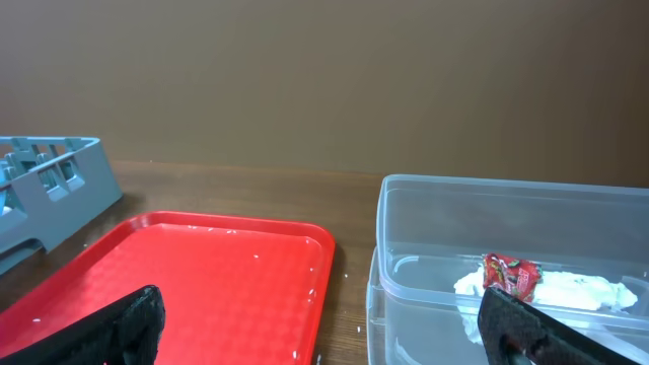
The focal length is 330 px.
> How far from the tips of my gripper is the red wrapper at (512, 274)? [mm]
309
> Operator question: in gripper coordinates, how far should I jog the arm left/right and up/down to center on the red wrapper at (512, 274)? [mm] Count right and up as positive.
(191, -151)
